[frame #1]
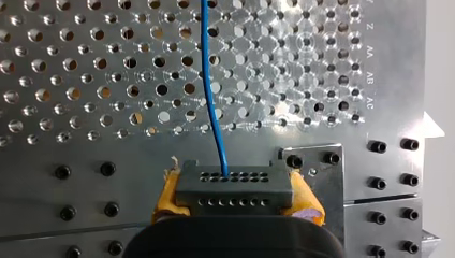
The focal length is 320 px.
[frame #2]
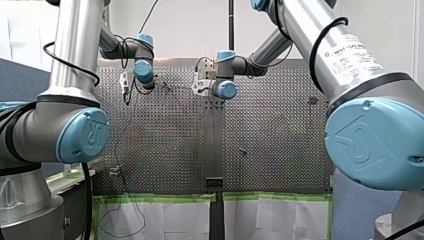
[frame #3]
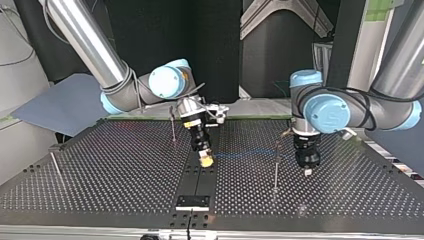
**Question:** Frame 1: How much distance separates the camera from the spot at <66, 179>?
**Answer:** 23.1 cm

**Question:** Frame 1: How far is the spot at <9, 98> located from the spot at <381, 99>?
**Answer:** 27.5 cm

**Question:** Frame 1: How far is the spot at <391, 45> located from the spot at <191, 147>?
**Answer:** 17.6 cm

